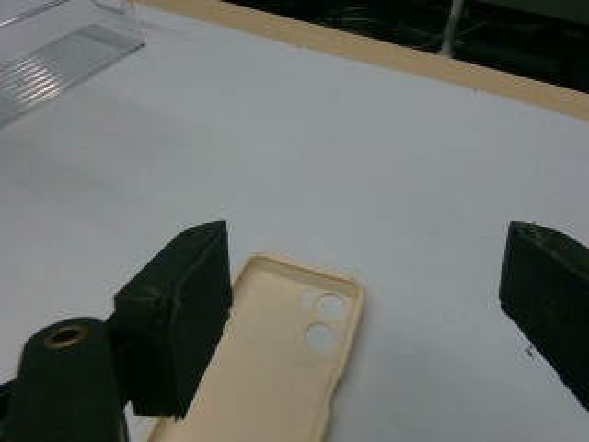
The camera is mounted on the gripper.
camera-nearest of the spot at pixel (230, 409) and the spot at pixel (162, 284)	the spot at pixel (162, 284)
lens-to-spot at pixel (514, 350) distance	21.6 centimetres
the spot at pixel (216, 400) range from camera	21.2 centimetres
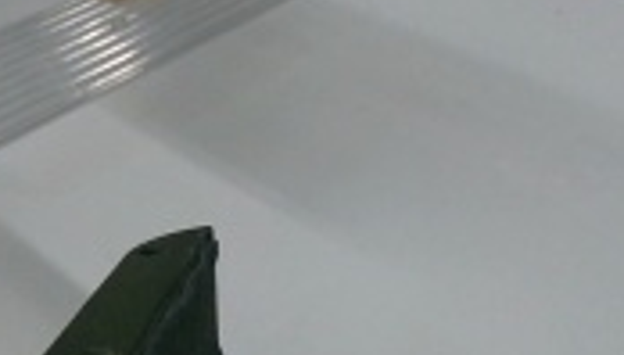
camera-nearest of the spot at pixel (303, 69) and the spot at pixel (26, 209)	the spot at pixel (26, 209)
lens-to-spot at pixel (615, 23) distance	37.7 centimetres
the spot at pixel (450, 109) range from camera	33.5 centimetres
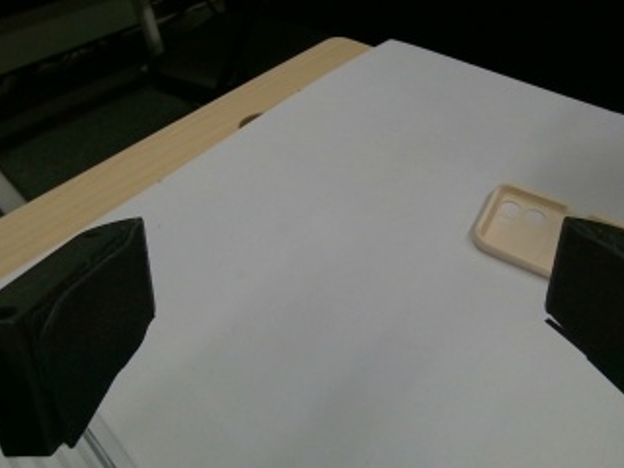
camera-nearest of the spot at pixel (381, 162) and the spot at pixel (447, 303)	the spot at pixel (447, 303)
lens-to-spot at pixel (69, 429) distance	6.5 centimetres
the spot at pixel (318, 408) range from camera	26.2 centimetres
